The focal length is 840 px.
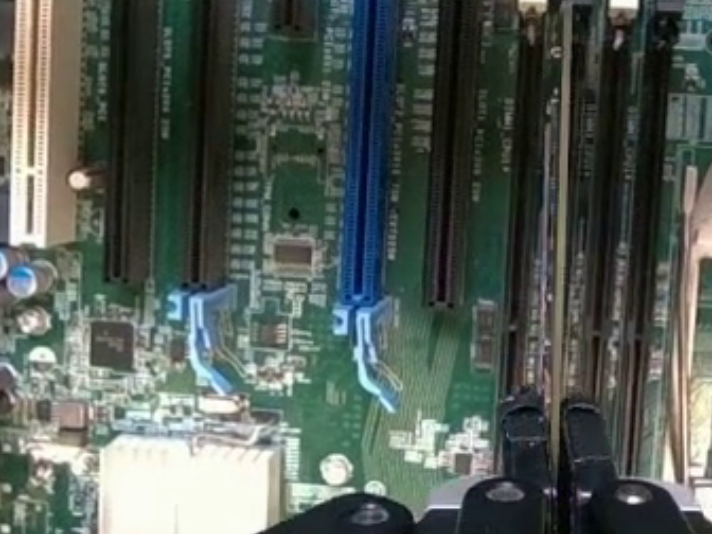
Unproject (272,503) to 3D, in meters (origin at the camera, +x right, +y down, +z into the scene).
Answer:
(-0.020, 0.060, 0.223)

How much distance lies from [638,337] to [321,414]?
3.30 inches

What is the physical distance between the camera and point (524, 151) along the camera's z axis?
0.198 m

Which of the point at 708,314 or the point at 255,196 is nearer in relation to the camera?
the point at 708,314

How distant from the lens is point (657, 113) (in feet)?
0.627

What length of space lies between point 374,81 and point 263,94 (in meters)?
0.033

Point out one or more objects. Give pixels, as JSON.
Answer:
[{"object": "ram", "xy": [560, 206]}]

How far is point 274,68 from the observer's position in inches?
8.40

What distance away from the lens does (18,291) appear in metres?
0.227

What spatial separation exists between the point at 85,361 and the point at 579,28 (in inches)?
6.08

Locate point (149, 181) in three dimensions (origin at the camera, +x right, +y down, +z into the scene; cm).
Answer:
(-5.2, -2.2, 22.2)

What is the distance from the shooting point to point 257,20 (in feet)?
0.696

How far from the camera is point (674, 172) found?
0.195 m

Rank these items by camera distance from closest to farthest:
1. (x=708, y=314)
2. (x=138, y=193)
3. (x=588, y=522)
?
(x=588, y=522)
(x=708, y=314)
(x=138, y=193)

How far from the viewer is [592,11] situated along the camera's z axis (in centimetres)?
17.7

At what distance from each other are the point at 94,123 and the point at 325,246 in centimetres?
6.8

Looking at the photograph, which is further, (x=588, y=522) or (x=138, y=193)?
(x=138, y=193)

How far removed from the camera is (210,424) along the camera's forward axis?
0.231 m
